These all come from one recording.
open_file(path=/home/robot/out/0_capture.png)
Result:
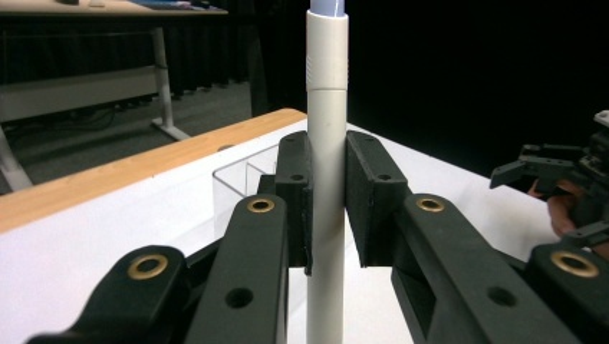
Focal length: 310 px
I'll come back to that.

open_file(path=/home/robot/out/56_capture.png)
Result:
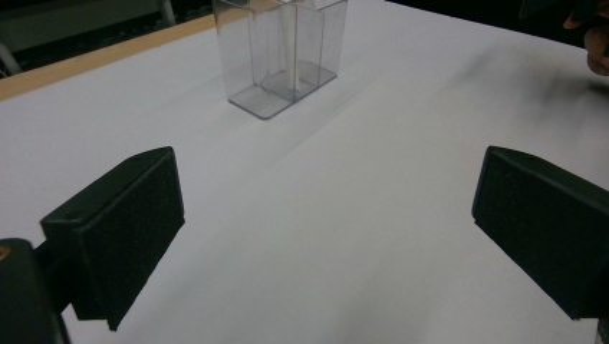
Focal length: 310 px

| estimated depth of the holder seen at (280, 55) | 0.28 m |
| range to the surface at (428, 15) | 0.55 m |
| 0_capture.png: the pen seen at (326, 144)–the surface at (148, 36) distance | 2.34 m |
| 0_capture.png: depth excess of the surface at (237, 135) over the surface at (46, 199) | 0.21 m |
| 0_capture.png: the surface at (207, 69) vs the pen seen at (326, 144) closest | the pen seen at (326, 144) |
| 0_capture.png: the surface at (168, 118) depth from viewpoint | 1.83 m |
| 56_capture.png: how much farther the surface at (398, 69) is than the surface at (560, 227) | 0.33 m |
